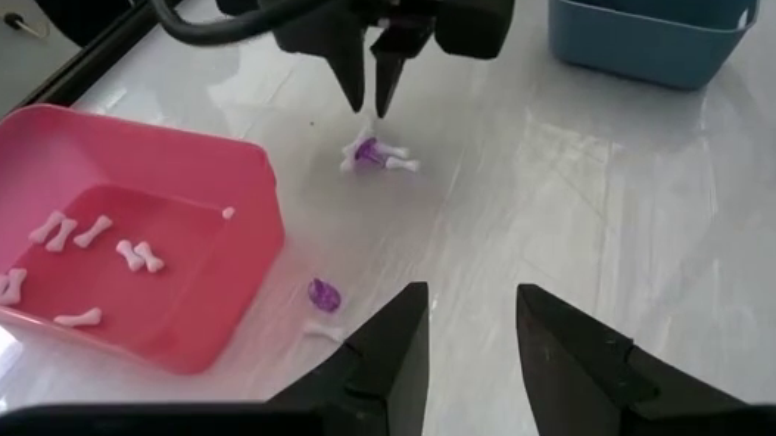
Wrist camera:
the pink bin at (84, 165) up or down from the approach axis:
down
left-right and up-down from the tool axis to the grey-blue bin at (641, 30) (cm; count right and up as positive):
(14.5, 6.8)
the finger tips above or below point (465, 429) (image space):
above
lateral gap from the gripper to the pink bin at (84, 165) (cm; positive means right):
-25.6
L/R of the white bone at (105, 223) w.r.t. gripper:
left
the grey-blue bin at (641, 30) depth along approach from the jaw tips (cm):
28.5
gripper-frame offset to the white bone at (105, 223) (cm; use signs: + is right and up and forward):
(-23.0, -5.5, 20.1)
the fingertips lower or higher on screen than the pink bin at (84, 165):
lower
